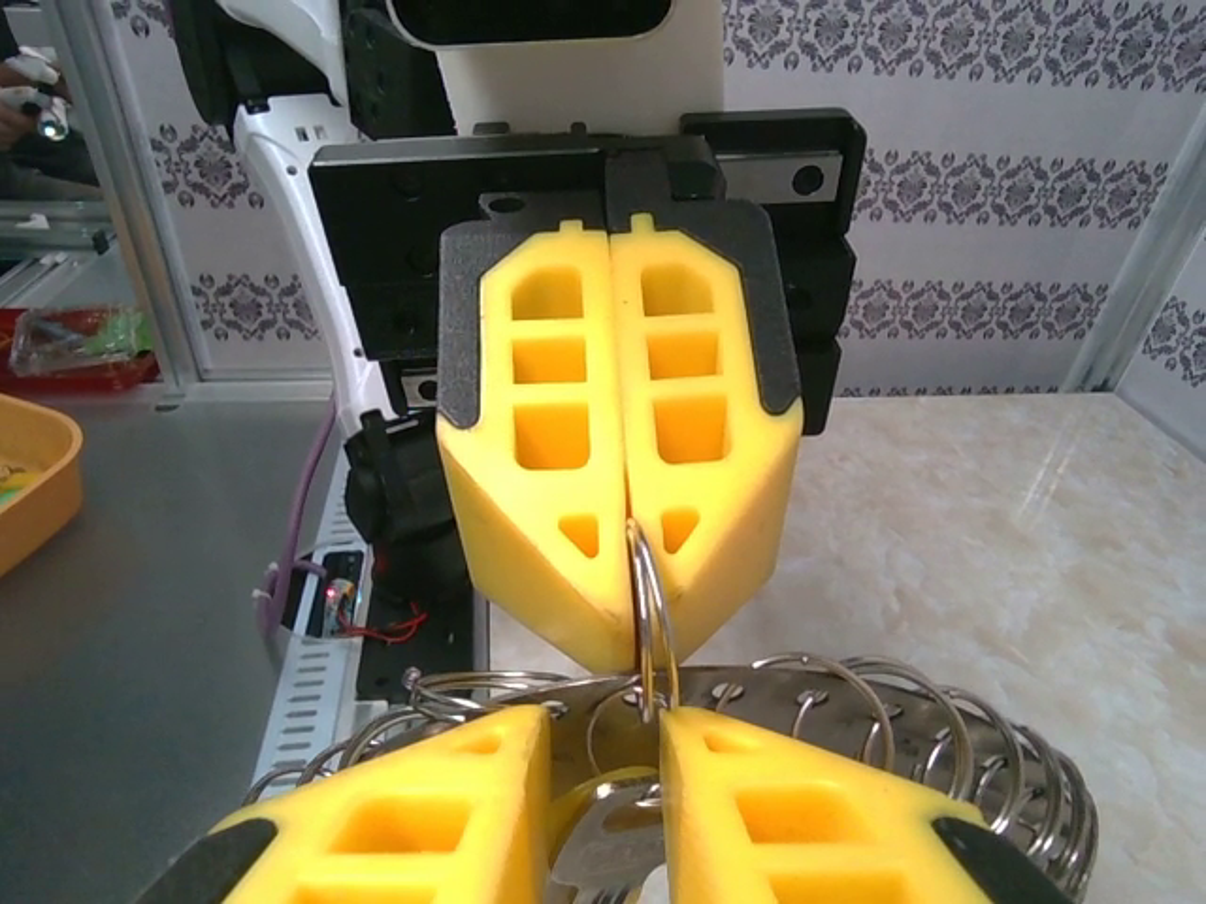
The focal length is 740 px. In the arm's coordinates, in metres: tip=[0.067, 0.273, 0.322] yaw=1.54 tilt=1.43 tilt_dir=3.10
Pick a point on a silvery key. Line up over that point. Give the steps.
Silvery key: pixel (607, 848)
Where the gripper would land: (597, 834)
Error right in the picture: about 0.003 m
Error up in the picture: about 0.005 m
Picture right, in the arm's axes = (cos(yaw), sin(yaw)) = (cos(1.54), sin(1.54)) = (0.031, 1.000)
Picture up, in the arm's axes = (-sin(yaw), cos(yaw)) = (-1.000, 0.031)
Move = error right * picture right + error up * picture up = 0.003 * (0.031, 1.000) + 0.005 * (-1.000, 0.031) = (-0.005, 0.003) m
Target = tip + move = (0.067, 0.273) + (-0.005, 0.003) = (0.062, 0.276) m
Distance to move = sqrt((-0.005)^2 + 0.003^2) = 0.006 m
Lined up to begin with (within 0.02 m)? 0.006 < 0.02, so yes
